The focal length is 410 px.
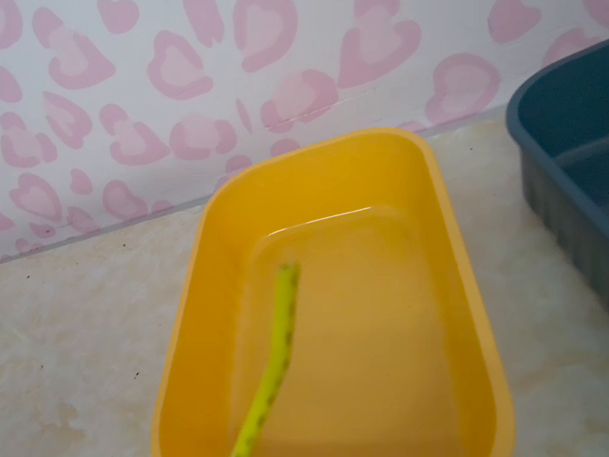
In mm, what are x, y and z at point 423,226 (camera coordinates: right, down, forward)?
(77, 1, 306)

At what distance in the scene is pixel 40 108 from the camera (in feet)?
1.34

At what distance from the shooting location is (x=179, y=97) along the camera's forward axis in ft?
1.34

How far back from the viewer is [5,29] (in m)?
0.36

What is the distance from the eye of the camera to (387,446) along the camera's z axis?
0.733 ft

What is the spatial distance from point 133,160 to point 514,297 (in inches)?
15.12

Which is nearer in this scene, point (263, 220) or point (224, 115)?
point (263, 220)

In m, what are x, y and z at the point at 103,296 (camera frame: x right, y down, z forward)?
(-0.210, 0.066, 0.387)

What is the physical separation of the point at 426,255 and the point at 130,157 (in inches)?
13.03

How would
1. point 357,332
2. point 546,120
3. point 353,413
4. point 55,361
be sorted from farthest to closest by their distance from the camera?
point 55,361
point 546,120
point 357,332
point 353,413

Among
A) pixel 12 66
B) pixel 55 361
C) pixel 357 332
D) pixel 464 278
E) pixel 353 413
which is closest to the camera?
pixel 464 278

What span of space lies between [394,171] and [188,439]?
22.1cm

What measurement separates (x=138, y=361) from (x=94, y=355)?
0.06 meters

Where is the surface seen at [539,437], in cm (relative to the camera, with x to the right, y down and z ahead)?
(10.9, 9.5, 21.7)

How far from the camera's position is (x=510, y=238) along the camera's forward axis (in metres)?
0.30

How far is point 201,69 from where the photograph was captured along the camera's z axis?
0.39 meters

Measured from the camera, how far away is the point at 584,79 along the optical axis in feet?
0.99

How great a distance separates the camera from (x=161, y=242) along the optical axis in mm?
419

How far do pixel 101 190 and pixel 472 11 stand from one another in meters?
0.41

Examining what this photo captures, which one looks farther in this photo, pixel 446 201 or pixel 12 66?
pixel 12 66

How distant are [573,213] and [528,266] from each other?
0.189 feet

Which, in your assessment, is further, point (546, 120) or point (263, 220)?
point (263, 220)

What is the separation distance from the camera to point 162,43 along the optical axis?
376 mm
